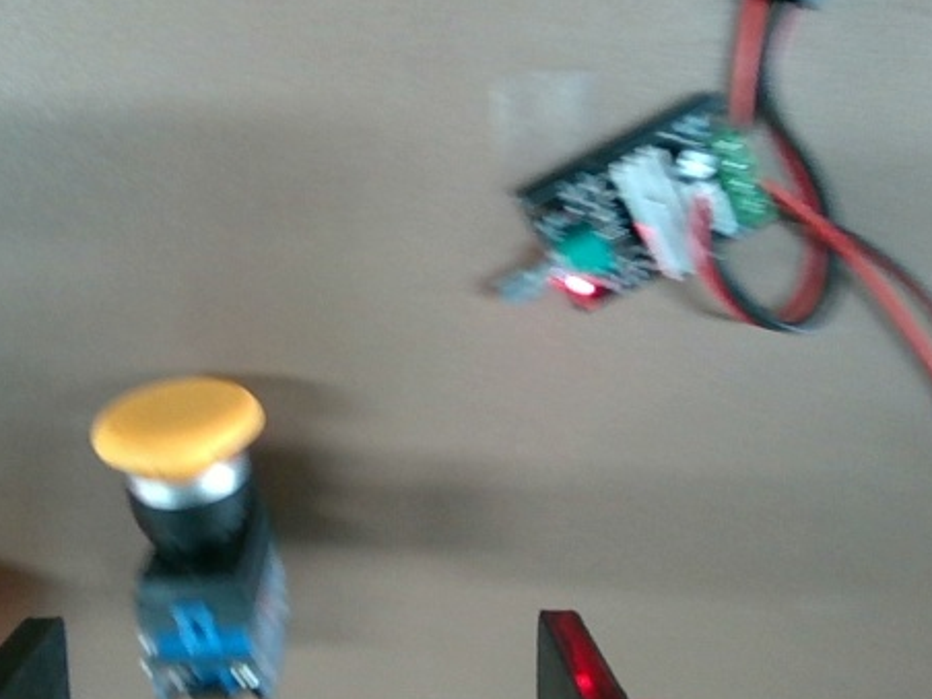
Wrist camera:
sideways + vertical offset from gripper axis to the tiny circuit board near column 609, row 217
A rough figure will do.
7 cm to the right, 9 cm up.

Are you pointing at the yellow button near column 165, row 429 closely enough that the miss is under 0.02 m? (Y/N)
N.

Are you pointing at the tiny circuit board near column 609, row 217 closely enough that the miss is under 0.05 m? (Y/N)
N.

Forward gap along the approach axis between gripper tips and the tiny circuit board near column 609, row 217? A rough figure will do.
Approx. 3 cm.

